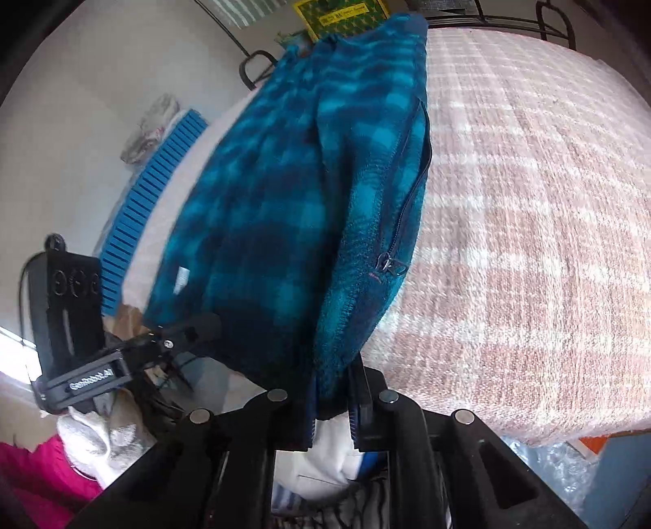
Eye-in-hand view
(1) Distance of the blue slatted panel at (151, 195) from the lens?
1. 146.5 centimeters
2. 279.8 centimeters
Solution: 1
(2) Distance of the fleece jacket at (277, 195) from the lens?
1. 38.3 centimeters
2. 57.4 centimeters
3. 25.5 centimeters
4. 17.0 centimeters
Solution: 4
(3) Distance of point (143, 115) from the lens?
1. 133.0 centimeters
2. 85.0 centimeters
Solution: 1
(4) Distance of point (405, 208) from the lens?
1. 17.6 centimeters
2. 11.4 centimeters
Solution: 2
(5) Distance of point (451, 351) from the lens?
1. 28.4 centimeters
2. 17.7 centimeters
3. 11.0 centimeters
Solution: 3
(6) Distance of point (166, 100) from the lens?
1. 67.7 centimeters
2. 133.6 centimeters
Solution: 2
